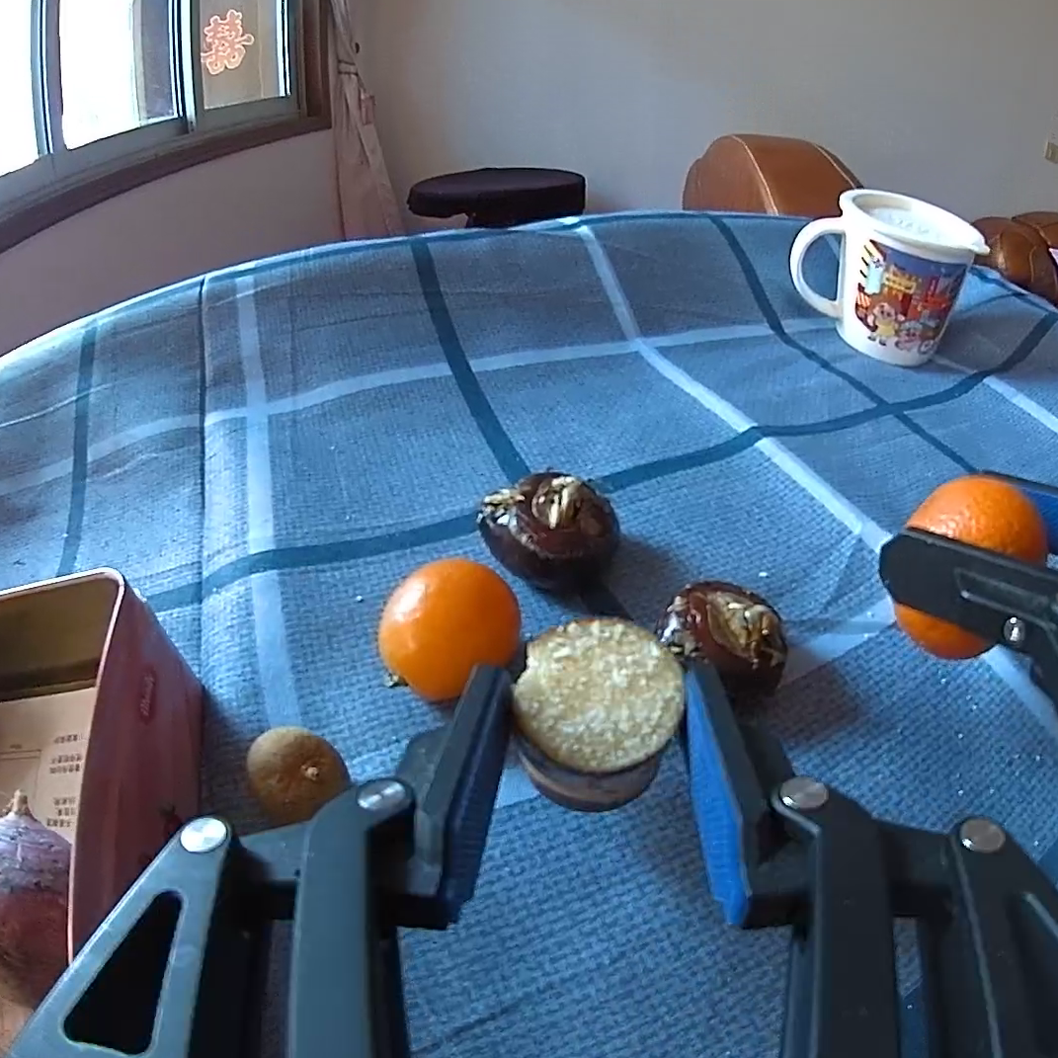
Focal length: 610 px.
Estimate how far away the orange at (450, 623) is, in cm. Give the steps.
True span ≈ 3.9 cm
Endpoints: (386, 666), (508, 586)
Span in pixels = √((508 - 386)² + (666 - 586)²) = 146 px
Distance from the camera = focal length × true span / span in pixels = 610 × 3.9 / 146 = 16.3 cm
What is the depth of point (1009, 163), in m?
1.77
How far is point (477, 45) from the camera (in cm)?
174.7
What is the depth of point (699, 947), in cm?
11.2
